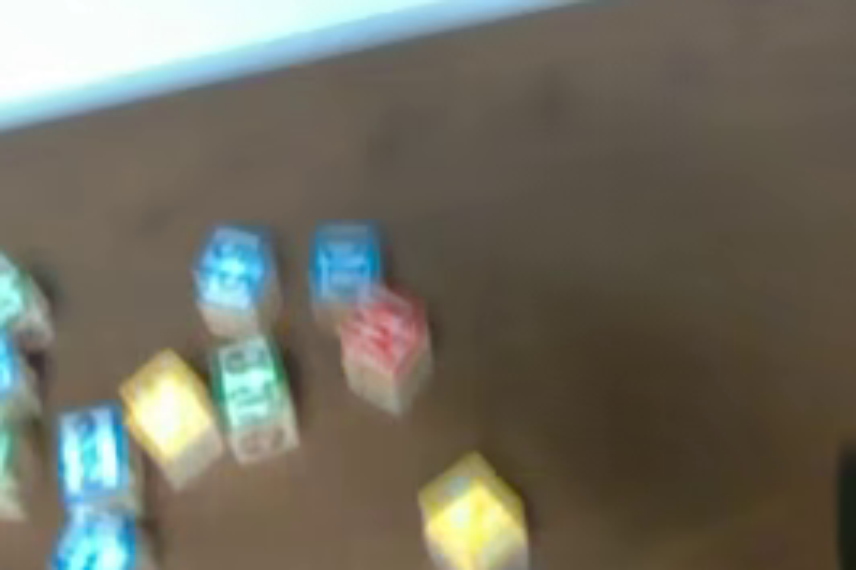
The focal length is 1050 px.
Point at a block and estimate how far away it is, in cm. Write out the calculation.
Position in the image: (471, 510)
Edge pixels: (436, 559), (516, 499)
Size in the image = √((516 - 436)² + (559 - 499)²) = 100 px
Real size ≈ 4.0 cm
Depth = focal length · real size / size in the image = 1050 · 4.0 / 100 = 42.0 cm
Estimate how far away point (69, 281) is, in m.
0.550
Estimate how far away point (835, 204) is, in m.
0.488
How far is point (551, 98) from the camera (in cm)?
56.1
